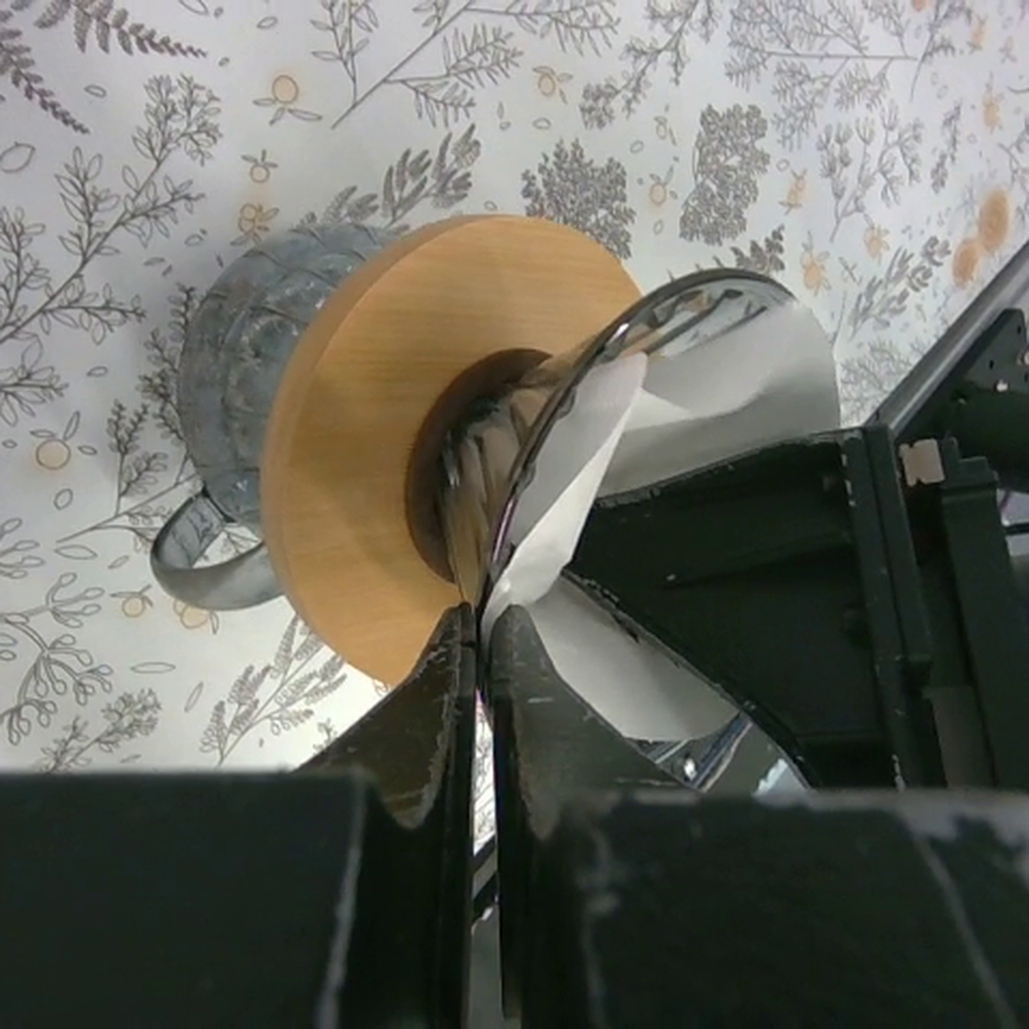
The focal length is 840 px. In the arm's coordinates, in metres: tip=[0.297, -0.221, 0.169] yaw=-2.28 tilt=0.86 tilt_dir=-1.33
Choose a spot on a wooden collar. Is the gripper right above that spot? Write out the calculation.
Wooden collar: at (378, 429)
Where the gripper would land: (379, 574)
Error right in the picture ~ 0.000 m
Error up in the picture ~ 0.031 m
Picture right, in the arm's axes = (cos(yaw), sin(yaw)) = (cos(-2.28), sin(-2.28)) = (-0.651, -0.759)
Picture up, in the arm's axes = (-sin(yaw), cos(yaw)) = (0.759, -0.651)
Move = error right * picture right + error up * picture up = 0.000 * (-0.651, -0.759) + 0.031 * (0.759, -0.651) = (0.024, -0.020) m
Goal = tip + move = (0.297, -0.221) + (0.024, -0.020) = (0.321, -0.241) m
Length of the move = sqrt(0.024**2 + (-0.020)**2) = 0.031 m
Lined up (within 0.02 m)? 0.031 >= 0.02, so no
